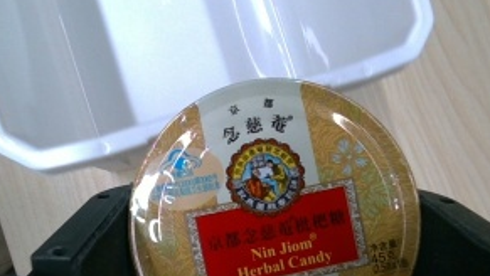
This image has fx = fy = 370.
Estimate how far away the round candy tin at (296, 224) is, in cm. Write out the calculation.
Real size ≈ 6.5 cm
Edges: (132, 224), (418, 224)
Size in the image = 418 - 132 = 286 px
Depth = focal length * real size / size in the image = 370 * 6.5 / 286 = 8.4 cm
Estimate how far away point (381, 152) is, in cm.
8.2
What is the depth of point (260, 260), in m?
0.081
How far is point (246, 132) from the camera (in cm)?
8.1
